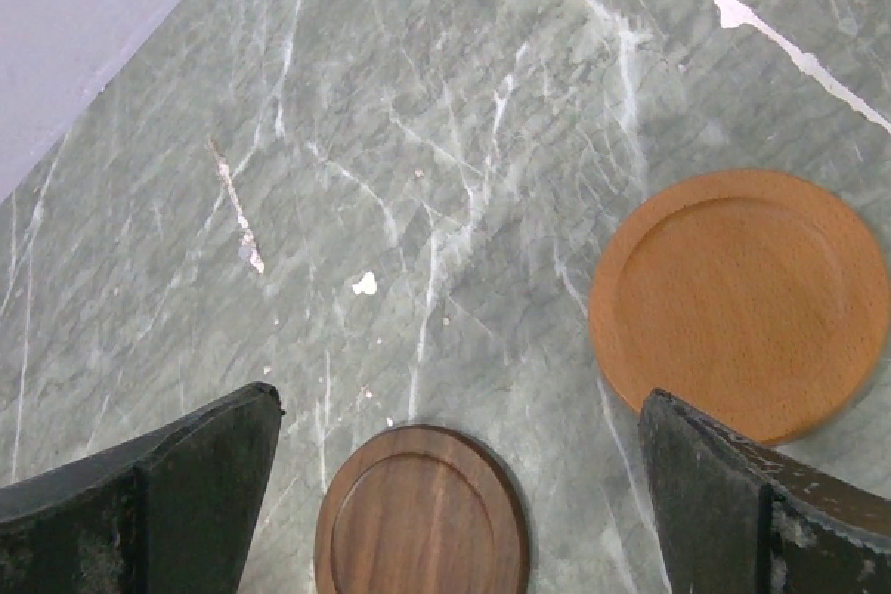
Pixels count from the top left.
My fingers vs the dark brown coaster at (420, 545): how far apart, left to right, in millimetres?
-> 16 mm left
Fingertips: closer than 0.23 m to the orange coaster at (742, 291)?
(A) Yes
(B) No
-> A
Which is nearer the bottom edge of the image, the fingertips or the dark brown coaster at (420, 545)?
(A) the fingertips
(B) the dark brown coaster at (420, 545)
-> B
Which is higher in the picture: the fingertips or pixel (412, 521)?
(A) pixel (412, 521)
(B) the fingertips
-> B
